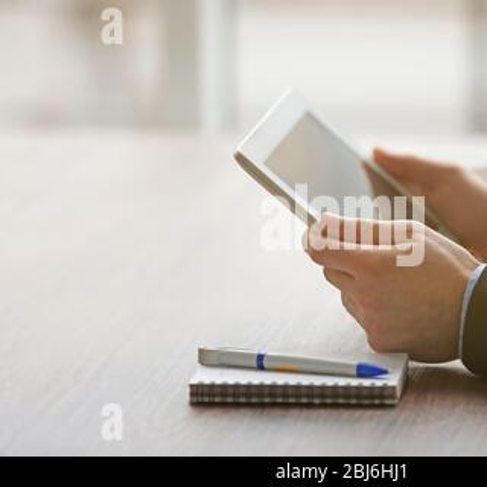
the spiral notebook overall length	0.14 m.
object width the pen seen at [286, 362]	0.01 m.
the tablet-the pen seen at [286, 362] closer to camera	The pen.
